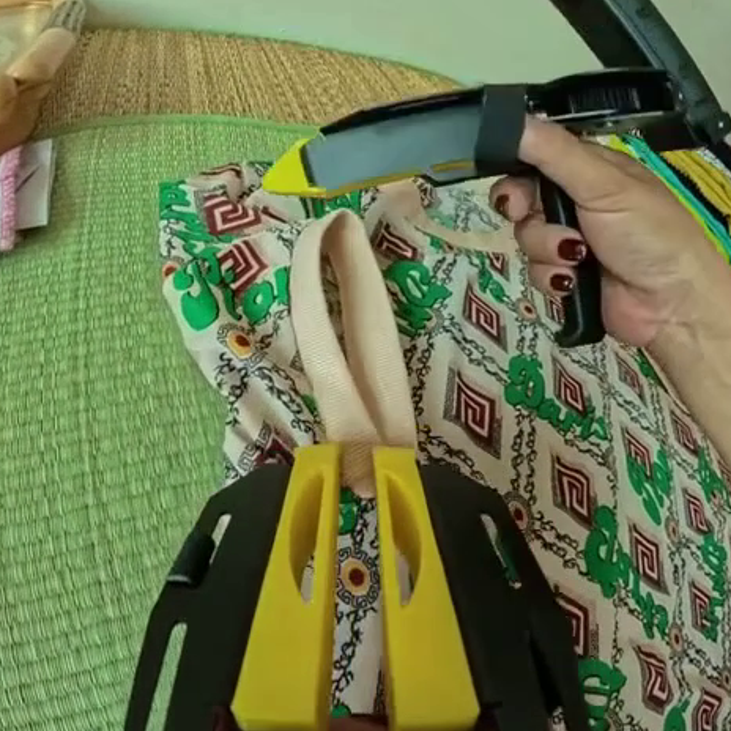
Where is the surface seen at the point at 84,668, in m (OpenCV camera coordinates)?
(-0.126, 0.125, 0.138)

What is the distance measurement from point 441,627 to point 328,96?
635mm

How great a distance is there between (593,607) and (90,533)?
0.310 meters

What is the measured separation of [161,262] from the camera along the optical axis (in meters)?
0.288

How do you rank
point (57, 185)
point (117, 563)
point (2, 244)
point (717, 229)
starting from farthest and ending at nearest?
1. point (717, 229)
2. point (57, 185)
3. point (2, 244)
4. point (117, 563)

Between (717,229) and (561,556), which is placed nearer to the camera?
(561,556)

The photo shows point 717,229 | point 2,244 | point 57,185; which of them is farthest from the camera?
point 717,229

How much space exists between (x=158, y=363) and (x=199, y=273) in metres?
0.068

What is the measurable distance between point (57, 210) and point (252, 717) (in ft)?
1.209

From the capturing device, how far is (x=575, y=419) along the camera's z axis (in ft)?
1.139

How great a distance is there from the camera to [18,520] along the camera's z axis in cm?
16.5

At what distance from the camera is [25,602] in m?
0.145

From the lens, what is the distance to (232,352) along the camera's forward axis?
251 mm

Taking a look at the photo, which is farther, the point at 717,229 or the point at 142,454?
the point at 717,229

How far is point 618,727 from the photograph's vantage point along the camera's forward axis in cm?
19.6

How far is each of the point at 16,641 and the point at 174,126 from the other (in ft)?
1.464

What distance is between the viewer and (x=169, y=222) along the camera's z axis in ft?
0.997

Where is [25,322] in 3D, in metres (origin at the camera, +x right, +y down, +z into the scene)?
(-0.207, -0.038, 0.229)

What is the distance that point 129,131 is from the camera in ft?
1.221

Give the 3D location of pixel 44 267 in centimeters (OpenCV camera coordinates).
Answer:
(-21.4, -7.8, 25.6)

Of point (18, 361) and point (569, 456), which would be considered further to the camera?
point (569, 456)

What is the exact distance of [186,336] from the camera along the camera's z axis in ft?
0.844

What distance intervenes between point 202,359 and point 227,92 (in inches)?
16.01
